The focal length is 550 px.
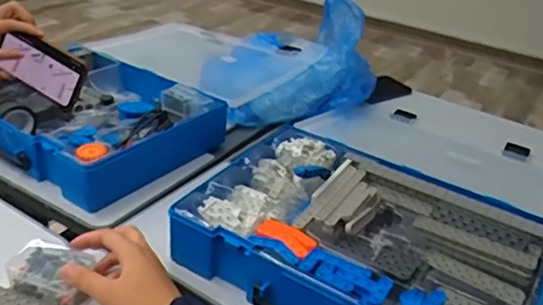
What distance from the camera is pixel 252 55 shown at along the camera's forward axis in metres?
1.029

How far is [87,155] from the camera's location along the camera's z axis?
2.161 ft

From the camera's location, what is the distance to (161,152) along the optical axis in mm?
730

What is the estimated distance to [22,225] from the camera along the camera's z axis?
0.637 m

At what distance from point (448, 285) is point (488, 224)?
0.355 feet

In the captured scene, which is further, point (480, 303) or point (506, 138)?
point (506, 138)

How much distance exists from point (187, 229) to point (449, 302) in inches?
10.51

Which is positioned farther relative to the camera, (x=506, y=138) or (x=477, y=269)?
(x=506, y=138)

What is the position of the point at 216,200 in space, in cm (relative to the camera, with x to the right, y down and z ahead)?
(-6.1, 5.3, 61.0)

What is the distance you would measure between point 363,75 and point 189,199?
0.483 metres

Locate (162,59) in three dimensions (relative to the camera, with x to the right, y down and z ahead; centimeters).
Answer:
(-22.4, -19.2, 112.7)

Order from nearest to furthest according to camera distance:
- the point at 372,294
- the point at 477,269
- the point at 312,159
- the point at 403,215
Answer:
the point at 372,294, the point at 477,269, the point at 403,215, the point at 312,159

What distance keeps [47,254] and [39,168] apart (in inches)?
7.44

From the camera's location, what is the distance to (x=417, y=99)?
1010mm

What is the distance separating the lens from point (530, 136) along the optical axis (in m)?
0.921

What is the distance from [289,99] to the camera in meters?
0.892

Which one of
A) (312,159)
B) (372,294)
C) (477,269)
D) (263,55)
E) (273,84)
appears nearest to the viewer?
(372,294)

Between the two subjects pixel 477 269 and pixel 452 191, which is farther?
pixel 452 191

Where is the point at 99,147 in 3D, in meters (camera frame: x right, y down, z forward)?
(-0.209, -0.006, 0.668)

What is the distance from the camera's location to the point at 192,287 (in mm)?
575

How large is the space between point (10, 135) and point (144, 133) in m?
0.169

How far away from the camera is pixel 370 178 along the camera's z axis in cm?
68.7

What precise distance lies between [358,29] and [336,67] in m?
0.132
